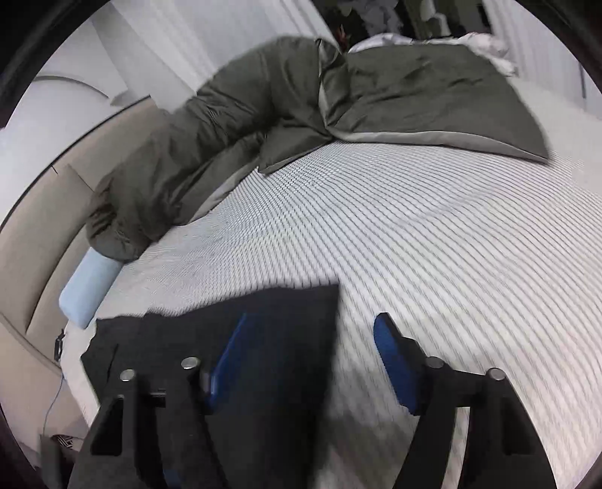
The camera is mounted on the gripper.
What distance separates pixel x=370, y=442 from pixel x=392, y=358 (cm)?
9.6
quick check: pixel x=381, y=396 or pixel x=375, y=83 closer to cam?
pixel x=381, y=396
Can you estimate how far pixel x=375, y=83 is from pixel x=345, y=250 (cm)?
59.1
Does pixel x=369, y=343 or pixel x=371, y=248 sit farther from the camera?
pixel x=371, y=248
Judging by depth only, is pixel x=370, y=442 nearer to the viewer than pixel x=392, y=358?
nope
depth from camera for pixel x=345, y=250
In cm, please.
27.3
